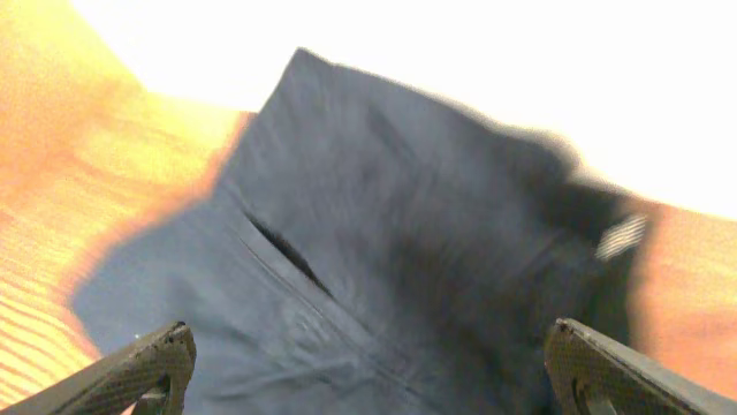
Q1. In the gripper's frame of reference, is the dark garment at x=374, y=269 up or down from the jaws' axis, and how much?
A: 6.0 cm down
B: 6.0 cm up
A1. A

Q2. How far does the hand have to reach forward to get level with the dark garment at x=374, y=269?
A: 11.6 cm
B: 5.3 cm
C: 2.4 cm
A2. A

